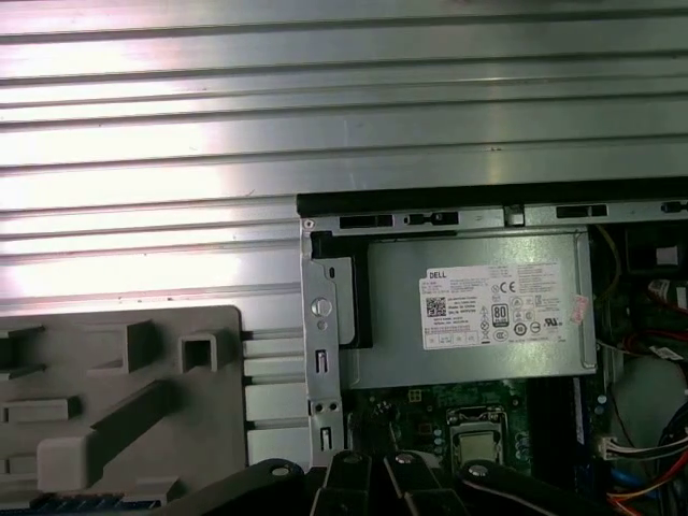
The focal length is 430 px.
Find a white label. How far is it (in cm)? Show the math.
Position in the image: (478, 305)
Endpoints: (421, 309), (561, 301)
Size in pixels = √((561 − 421)² + (309 − 301)²) = 140 px
Physical size ≈ 7.5 cm
Depth = focal length × physical size ÷ size in pixels = 430 × 7.5 ÷ 140 = 23.0 cm
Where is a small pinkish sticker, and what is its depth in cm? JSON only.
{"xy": [582, 301], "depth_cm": 22.6}
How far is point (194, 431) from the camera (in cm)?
36.9
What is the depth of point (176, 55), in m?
0.384
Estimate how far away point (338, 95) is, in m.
0.386
